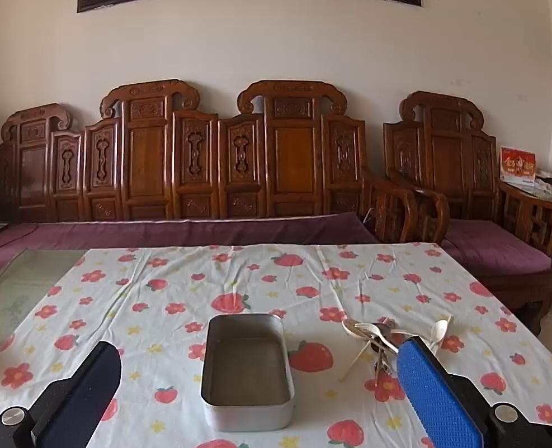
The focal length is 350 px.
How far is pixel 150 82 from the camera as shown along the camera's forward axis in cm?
150.1

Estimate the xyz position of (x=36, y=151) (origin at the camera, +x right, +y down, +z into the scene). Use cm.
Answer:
(-129.6, -42.0, 152.1)

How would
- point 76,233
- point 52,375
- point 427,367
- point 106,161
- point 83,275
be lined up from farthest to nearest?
point 106,161 → point 76,233 → point 83,275 → point 52,375 → point 427,367

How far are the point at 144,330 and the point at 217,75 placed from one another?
1330mm

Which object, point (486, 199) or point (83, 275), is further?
point (486, 199)

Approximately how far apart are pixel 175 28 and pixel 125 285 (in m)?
1.329

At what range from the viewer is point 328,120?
62.04 inches

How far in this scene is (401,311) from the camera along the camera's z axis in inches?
26.19

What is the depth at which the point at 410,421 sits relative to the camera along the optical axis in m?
0.398

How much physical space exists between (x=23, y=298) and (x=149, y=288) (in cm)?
33.7

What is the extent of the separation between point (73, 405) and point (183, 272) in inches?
30.43

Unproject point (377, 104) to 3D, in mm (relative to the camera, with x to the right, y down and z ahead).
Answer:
(515, -606, 1616)

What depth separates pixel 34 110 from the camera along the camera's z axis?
1.478 metres

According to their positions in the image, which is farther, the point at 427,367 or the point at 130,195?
the point at 130,195

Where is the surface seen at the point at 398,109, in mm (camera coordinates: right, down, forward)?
(630, -594, 1624)

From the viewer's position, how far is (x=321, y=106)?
157.6cm

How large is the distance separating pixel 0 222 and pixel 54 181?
44.1 centimetres

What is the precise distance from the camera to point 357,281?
0.788 metres

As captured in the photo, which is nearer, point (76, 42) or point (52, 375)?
point (52, 375)

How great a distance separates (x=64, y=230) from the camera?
140.6 centimetres

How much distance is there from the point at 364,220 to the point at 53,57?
184.2 cm

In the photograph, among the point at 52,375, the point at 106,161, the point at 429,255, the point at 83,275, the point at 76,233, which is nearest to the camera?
the point at 52,375

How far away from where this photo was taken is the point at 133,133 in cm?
154.2
